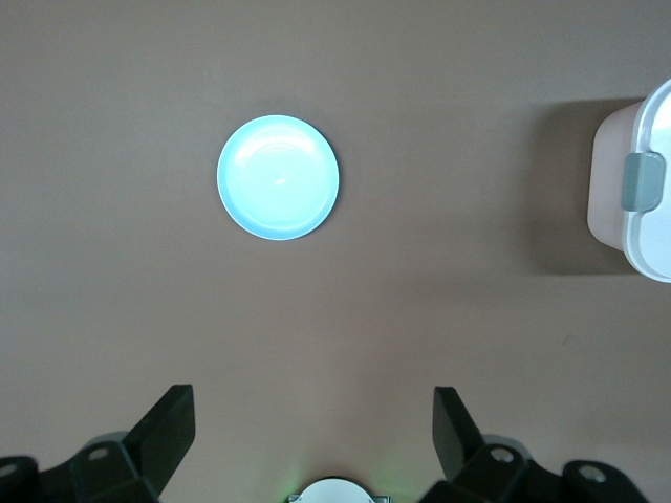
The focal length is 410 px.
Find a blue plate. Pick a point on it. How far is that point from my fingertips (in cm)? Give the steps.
Where the fingertips would meet: at (313, 409), depth ≈ 16.4 cm
Blue plate: at (278, 167), depth ≈ 61.9 cm
Ahead = object depth - fingertip depth = 61.9 - 16.4 = 45.5 cm
Right of the fingertips ≈ -8.2 cm
Down from the fingertips ≈ -19.8 cm
Total distance = √(ahead² + right² + down²) = √(45.5² + (-8.2)² + (-19.8)²) = 50.3 cm
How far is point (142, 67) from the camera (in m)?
0.61
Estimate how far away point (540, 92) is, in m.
0.58
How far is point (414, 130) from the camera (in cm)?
60.0
